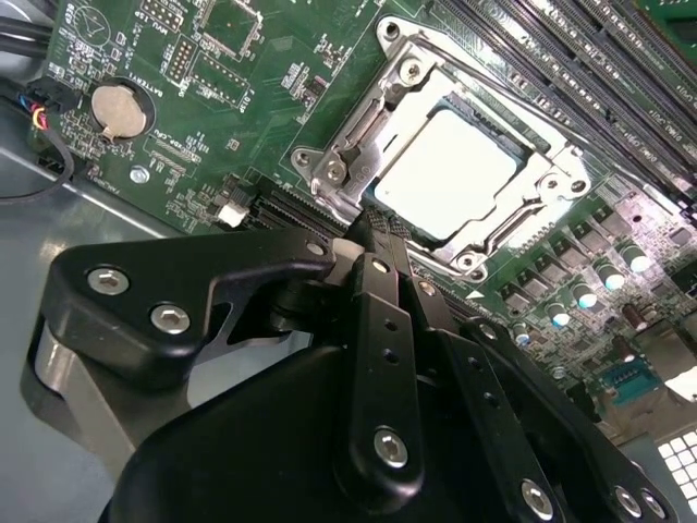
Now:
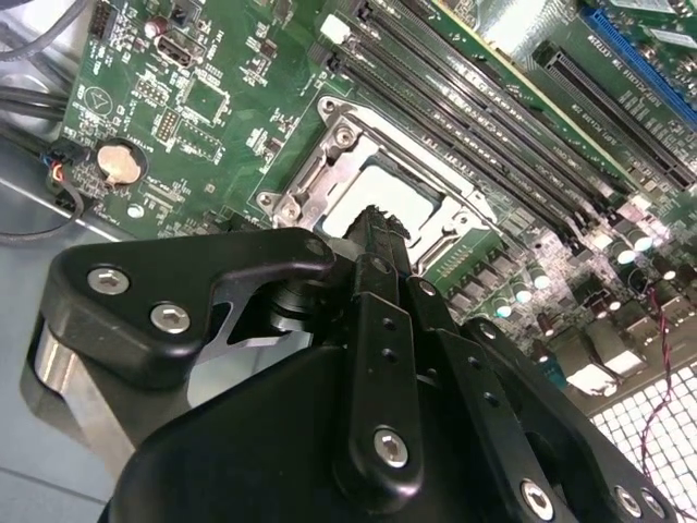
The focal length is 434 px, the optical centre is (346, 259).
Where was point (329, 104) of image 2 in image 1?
[391, 28]
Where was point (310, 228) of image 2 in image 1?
[358, 196]
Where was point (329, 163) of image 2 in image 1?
[388, 109]
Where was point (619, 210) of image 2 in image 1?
out of view
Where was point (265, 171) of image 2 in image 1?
[303, 121]
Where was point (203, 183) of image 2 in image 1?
[224, 138]
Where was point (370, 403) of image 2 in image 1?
on the gripper
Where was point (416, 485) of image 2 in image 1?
on the gripper
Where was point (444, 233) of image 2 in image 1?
[525, 202]
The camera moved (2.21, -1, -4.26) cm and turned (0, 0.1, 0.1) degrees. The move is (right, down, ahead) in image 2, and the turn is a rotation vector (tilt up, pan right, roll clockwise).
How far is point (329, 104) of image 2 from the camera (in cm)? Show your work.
Match in image 1: (391, 28)
Lens distortion: small
With the camera's turn undone = (391, 28) rotated by (0, -0.1, -0.1) degrees = (390, 28)
Parallax in y = 28 - 104 = -76 px
Pixels from centre = 28 - 259 = -231 px
Depth = (focal length × move down - pixels from centre × move ahead) / parallax = (434 × (-1) - (-231) × (-4.26)) / (-76) = (-434 - 984.06) / (-76) = -1418.06 / (-76) = 18.7 cm
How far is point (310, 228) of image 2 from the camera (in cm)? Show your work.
Match in image 1: (358, 196)
Lens distortion: small
With the camera's turn undone = (358, 196) rotated by (0, -0.1, -0.1) degrees = (357, 196)
Parallax in x = 357 - 310 = 47 px
Pixels from centre = 357 - 346 = 11 px
Depth = (focal length × move right - pixels from centre × move ahead) / parallax = (434 × 2.21 - 11 × (-4.26)) / 47 = (959.14 - (-46.86)) / 47 = 1006 / 47 = 21.4 cm
